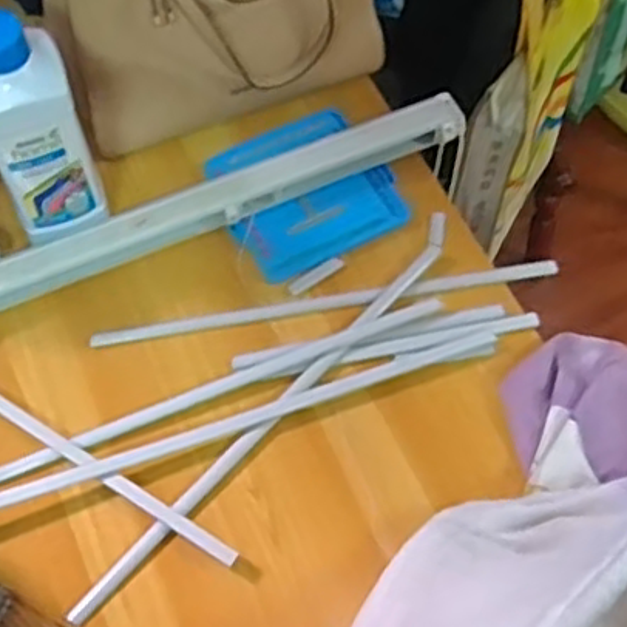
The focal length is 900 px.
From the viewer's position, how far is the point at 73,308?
2.570ft

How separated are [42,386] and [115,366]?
63 mm

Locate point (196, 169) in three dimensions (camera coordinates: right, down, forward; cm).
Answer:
(-11.3, -14.0, 86.4)

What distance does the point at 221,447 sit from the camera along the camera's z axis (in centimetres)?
72.4

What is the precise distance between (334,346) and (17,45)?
346mm

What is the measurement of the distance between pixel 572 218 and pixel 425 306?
948 millimetres

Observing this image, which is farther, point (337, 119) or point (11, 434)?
point (337, 119)

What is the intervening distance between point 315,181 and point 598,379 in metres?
0.301

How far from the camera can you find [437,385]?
2.476 ft

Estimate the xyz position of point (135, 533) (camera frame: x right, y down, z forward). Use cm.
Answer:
(-13.8, 17.0, 69.7)

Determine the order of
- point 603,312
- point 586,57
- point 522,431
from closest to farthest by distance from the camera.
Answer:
point 522,431 < point 586,57 < point 603,312

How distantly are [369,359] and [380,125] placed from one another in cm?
22.7

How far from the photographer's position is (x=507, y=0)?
0.908 meters

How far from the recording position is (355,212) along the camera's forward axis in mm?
829

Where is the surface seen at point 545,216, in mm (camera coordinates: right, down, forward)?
(381, -159, 1492)

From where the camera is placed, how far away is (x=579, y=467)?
702 millimetres

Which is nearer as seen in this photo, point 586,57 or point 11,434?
point 11,434

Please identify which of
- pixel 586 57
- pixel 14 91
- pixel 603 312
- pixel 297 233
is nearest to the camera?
pixel 14 91

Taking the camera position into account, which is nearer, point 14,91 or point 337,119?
point 14,91

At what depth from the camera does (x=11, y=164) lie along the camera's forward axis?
69.5 centimetres

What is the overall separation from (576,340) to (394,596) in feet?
0.914

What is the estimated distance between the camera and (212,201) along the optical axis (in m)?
0.795

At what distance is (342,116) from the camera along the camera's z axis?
2.856 feet
